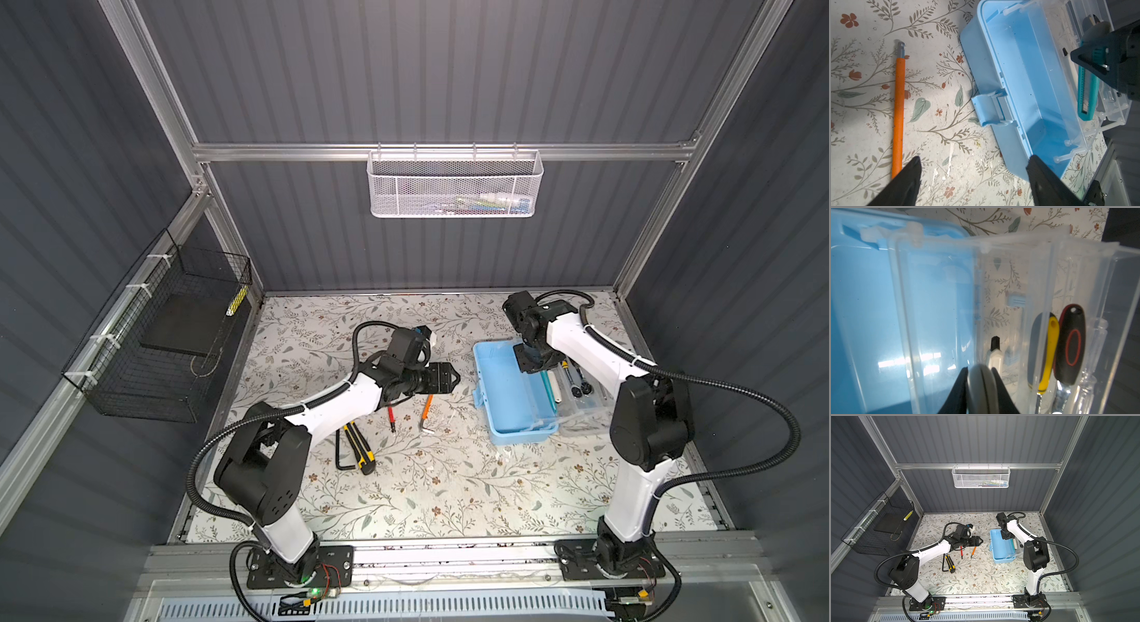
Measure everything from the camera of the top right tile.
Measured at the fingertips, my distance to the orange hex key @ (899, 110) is 119 mm.
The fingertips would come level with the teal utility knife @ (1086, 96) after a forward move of 129 mm.
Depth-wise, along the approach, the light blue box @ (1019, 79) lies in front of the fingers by 210 mm.
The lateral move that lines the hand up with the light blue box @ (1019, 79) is 98 mm to the right.
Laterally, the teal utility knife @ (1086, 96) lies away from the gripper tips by 181 mm to the right.
